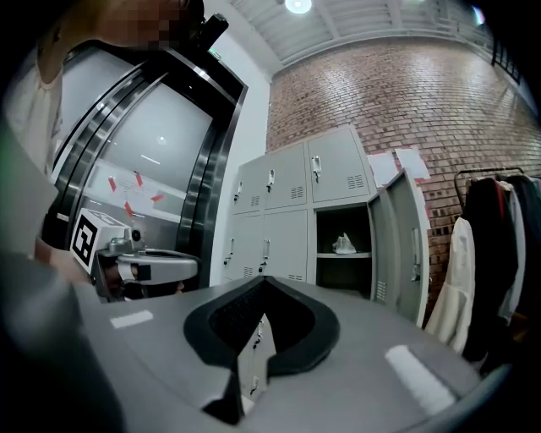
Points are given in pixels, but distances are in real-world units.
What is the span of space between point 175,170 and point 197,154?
0.867 feet

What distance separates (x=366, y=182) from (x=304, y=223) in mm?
347

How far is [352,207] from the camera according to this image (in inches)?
20.60

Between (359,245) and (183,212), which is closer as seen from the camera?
(359,245)

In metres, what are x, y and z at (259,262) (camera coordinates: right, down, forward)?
(-0.063, 0.266, 0.691)

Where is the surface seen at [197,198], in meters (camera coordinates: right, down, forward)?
(-0.590, -0.137, 0.947)

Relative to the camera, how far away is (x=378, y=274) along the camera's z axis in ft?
1.221

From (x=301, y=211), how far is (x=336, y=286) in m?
0.505

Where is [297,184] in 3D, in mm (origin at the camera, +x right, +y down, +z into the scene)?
(152, -168, 682)

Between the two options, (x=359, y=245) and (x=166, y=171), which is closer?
(x=359, y=245)

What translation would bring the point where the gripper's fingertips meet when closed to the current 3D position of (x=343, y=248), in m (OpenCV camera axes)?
(0.337, 0.095, 0.413)

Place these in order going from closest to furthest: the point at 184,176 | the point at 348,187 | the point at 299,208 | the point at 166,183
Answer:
the point at 348,187
the point at 299,208
the point at 166,183
the point at 184,176

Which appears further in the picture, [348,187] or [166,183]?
[166,183]

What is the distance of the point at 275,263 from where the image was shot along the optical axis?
63.4 centimetres

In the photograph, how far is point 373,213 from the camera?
438 millimetres

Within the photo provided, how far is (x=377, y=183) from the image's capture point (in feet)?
2.556

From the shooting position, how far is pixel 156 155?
714mm

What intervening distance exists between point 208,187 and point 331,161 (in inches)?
33.06

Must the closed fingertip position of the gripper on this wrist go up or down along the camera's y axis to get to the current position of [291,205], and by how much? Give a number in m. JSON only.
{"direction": "up", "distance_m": 0.107}

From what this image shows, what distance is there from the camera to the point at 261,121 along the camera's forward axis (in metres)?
1.558

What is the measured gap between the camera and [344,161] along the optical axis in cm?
56.2

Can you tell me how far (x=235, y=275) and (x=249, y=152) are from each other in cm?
115.6

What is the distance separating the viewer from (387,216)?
331 millimetres

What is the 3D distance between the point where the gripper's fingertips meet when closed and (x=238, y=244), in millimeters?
746

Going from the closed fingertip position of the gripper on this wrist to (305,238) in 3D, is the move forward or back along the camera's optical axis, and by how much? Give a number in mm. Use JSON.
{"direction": "forward", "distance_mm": 479}

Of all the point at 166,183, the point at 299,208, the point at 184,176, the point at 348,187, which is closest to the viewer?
the point at 348,187

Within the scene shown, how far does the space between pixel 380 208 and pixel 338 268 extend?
0.509m
